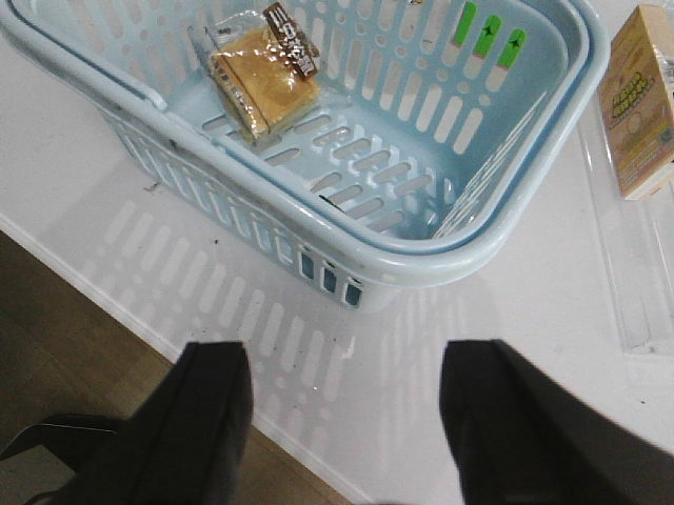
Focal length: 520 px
Of point (x=302, y=69) and point (x=76, y=326), is the latter farther from the camera? yes
Estimate how far from the lens point (x=133, y=368) is. 117.2 cm
Am I right that point (x=445, y=47) is closer to the camera than point (x=15, y=136), or not? yes
How far does point (x=133, y=368) sit from point (x=445, y=47)? 104.5 cm
How far do you reckon point (x=15, y=136) is from point (x=76, y=326)? 86.0 cm
depth from camera for point (x=190, y=43) 44.4 cm
Give me the range from the camera to point (x=291, y=279). 42.0 cm
Work out how far point (x=291, y=279) is from point (x=302, y=69). 17.4 cm
